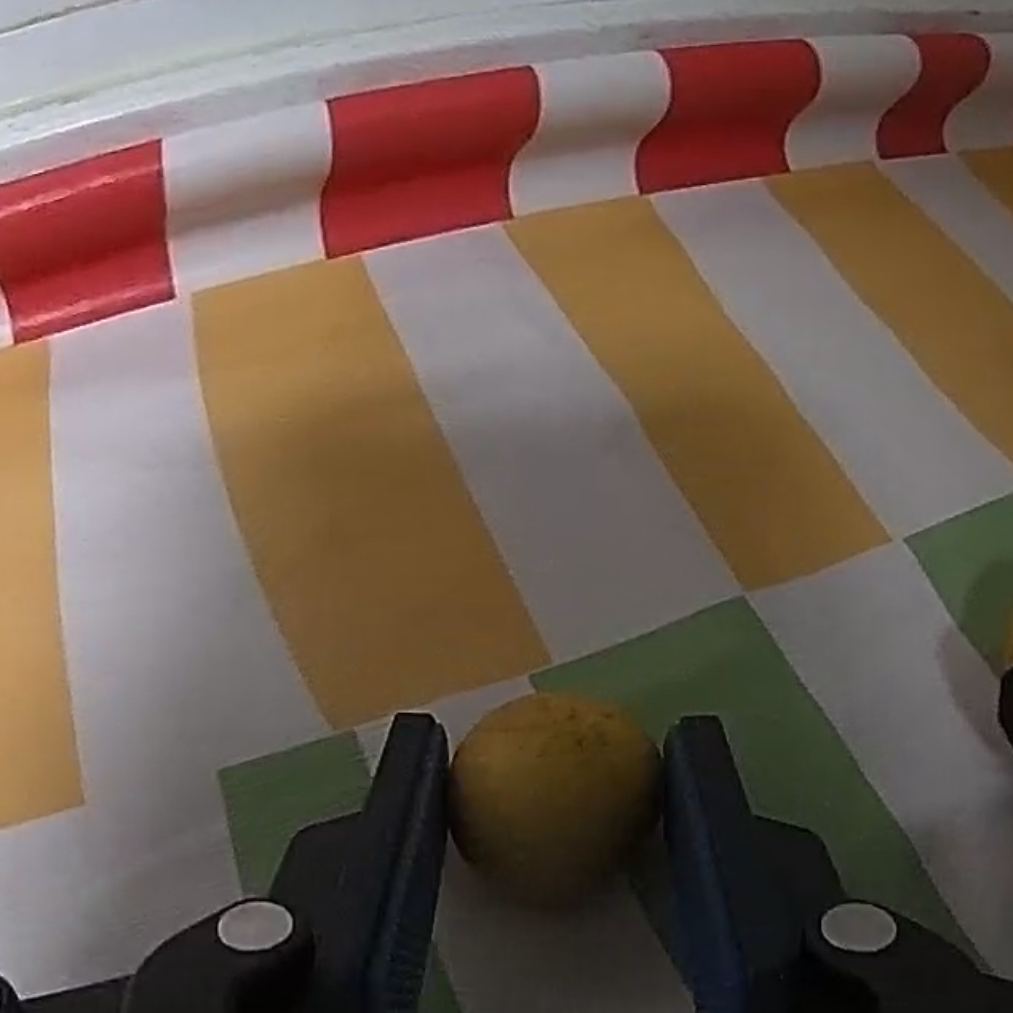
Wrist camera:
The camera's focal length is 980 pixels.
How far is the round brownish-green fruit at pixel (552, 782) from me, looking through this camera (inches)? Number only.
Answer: 4.3
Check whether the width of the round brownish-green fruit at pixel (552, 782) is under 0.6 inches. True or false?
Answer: false
